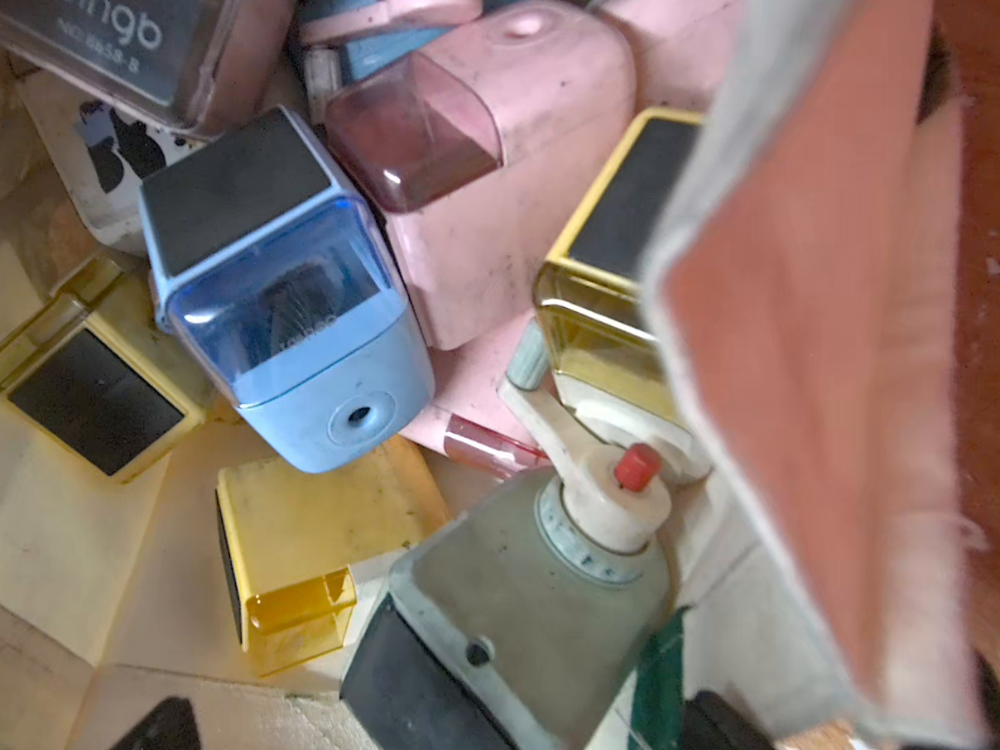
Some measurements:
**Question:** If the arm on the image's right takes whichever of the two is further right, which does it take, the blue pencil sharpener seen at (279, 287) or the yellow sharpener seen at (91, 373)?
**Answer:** the blue pencil sharpener

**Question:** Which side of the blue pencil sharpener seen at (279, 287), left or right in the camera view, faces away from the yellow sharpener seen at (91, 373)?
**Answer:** right

